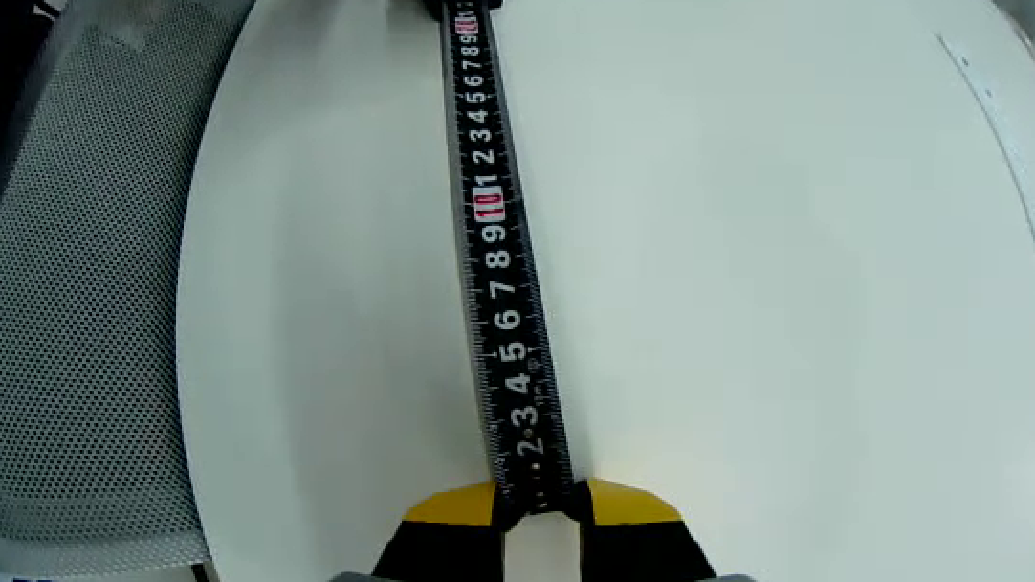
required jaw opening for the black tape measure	0.02 metres
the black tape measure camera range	0.12 metres
